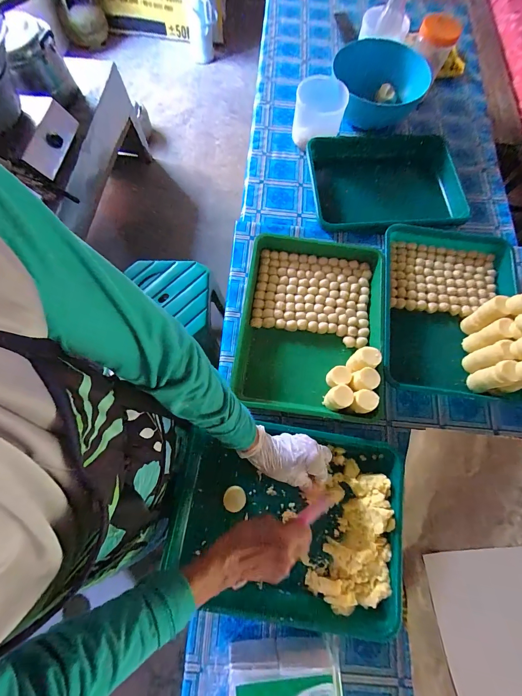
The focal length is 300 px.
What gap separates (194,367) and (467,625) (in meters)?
0.566

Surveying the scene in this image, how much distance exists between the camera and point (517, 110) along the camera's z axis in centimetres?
117.6

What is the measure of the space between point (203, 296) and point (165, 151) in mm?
1101

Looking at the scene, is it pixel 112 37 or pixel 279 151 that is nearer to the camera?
pixel 279 151

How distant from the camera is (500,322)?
0.528 m

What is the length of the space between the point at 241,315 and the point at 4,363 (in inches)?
18.55

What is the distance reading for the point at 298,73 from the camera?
0.844 m

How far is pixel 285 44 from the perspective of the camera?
0.964 meters

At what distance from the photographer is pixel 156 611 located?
32.3 centimetres

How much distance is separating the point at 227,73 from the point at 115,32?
0.772 metres

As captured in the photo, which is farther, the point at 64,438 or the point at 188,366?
the point at 188,366

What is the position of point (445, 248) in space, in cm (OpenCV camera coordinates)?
(39.9, -21.4, 65.1)

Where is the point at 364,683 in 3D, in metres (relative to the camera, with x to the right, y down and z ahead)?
(0.154, 0.497, 0.445)

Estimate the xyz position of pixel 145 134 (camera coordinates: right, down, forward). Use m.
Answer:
(-0.594, -1.096, 1.540)

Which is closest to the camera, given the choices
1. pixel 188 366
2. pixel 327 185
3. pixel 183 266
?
pixel 188 366

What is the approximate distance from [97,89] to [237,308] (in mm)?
1188

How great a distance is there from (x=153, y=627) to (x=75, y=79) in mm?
1650

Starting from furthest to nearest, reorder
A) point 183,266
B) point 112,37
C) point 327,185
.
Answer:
point 112,37 > point 183,266 > point 327,185

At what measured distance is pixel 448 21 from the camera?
2.334 feet

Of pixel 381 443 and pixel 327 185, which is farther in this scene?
pixel 327 185

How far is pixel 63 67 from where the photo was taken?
3.585 feet

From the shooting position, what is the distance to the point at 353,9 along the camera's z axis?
38.39 inches

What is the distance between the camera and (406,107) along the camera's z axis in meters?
0.744
